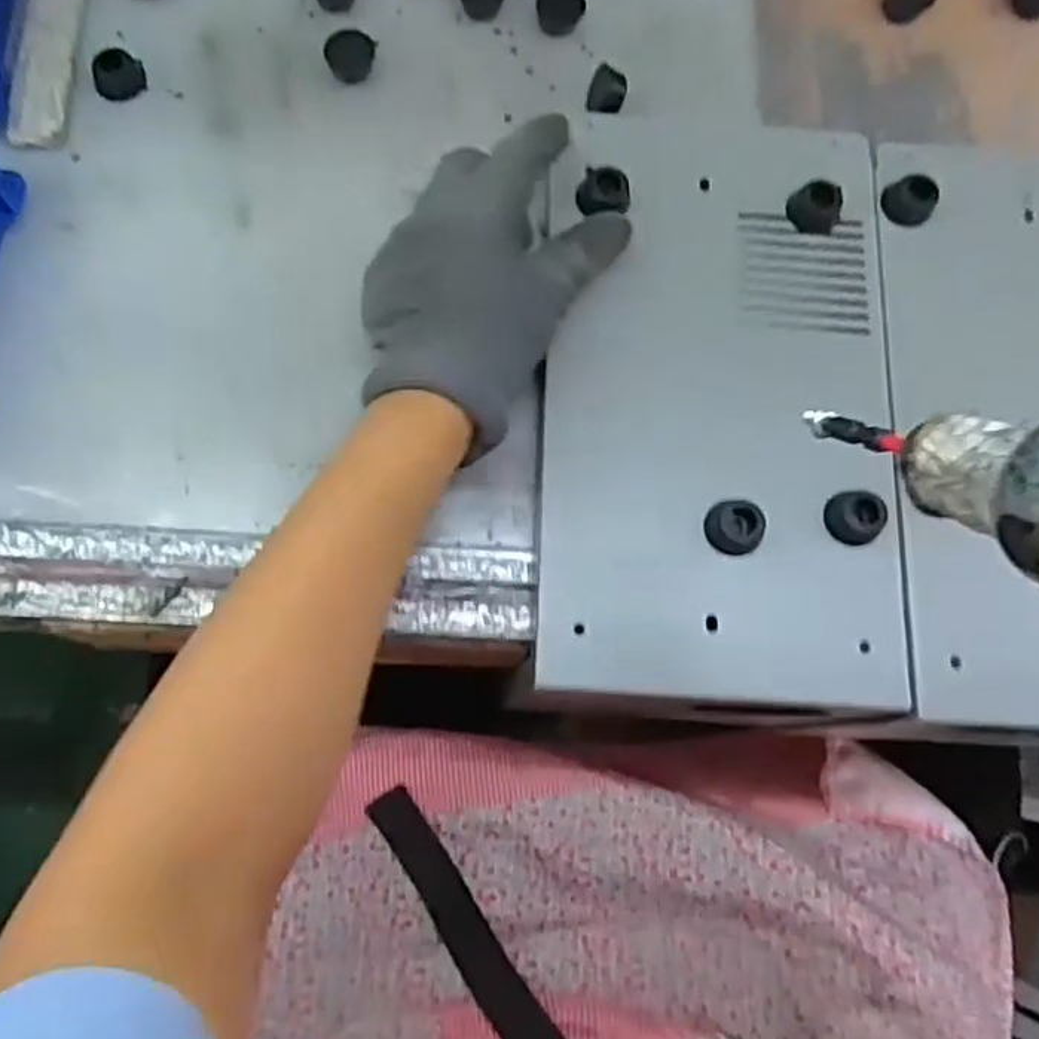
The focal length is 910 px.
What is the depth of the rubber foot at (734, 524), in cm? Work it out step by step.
Endpoints: (703, 528), (766, 528)
Actual size ≈ 2.6 cm
Size in the image = 766 - 703 = 63 px
Distance = focal length · actual size / size in the image = 910 · 2.6 / 63 = 37.6 cm
